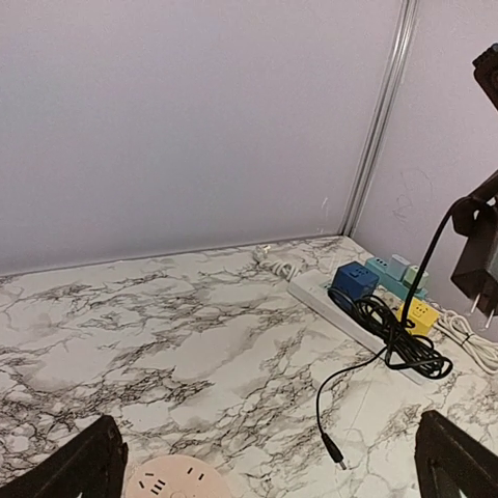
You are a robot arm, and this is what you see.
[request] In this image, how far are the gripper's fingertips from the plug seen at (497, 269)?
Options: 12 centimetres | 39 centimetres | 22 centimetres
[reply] 12 centimetres
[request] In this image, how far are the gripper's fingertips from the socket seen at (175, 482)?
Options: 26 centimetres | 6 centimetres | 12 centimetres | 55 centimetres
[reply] 26 centimetres
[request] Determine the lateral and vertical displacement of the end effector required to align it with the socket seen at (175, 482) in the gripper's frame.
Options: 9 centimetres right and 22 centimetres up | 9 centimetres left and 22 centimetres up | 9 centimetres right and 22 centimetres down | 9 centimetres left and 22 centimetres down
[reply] 9 centimetres left and 22 centimetres down
